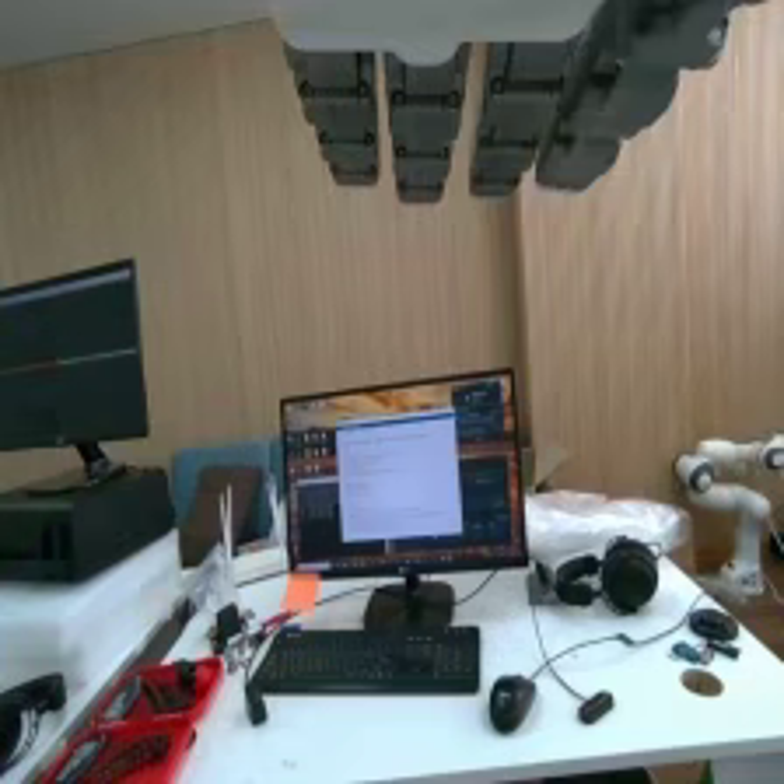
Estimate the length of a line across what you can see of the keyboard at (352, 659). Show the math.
Real size ~ 42.7 cm
Edge pixels: (264, 659), (477, 659)
Size in the image = 477 - 264 = 213 px
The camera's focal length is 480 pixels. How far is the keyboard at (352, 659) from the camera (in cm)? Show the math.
Distance = focal length * real size / size in the image = 480 * 42.7 / 213 = 96.2 cm
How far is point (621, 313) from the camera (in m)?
2.424
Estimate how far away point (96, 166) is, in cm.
263.2
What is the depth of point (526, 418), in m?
2.521
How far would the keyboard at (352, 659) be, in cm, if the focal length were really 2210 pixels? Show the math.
Distance = focal length * real size / size in the image = 2210 * 42.7 / 213 = 443.0 cm
